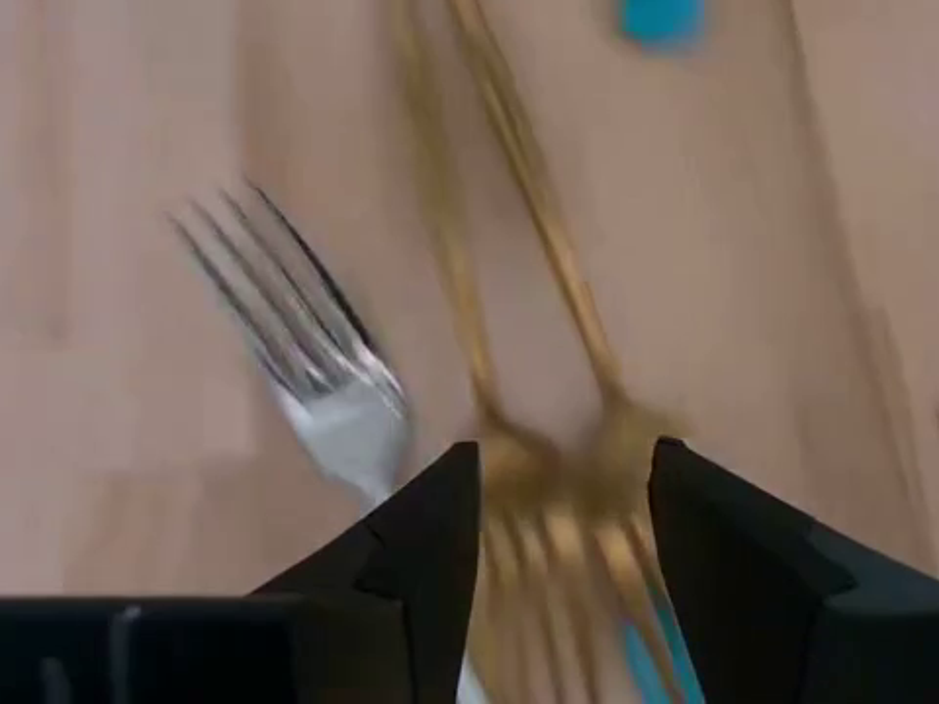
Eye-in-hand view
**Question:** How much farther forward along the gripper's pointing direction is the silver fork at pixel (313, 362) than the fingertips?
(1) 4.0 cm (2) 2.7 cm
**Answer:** 1

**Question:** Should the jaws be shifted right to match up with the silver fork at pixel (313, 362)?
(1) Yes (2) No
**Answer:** 2

